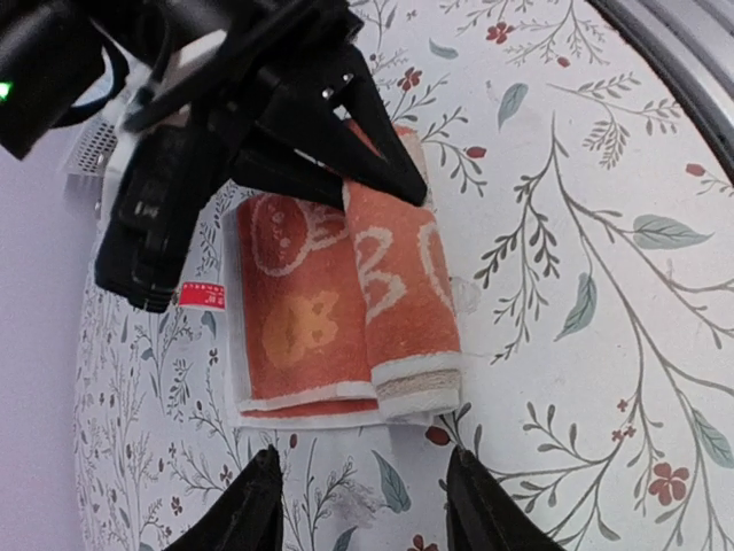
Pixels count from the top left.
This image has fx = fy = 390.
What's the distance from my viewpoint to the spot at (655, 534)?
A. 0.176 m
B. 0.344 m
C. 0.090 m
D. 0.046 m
C
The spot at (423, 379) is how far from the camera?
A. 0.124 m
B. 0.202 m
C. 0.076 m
A
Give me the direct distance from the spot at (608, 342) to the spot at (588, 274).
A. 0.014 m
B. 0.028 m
B
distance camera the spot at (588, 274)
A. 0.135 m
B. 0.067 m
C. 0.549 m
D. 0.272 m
A
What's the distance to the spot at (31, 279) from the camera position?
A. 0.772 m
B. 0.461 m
B
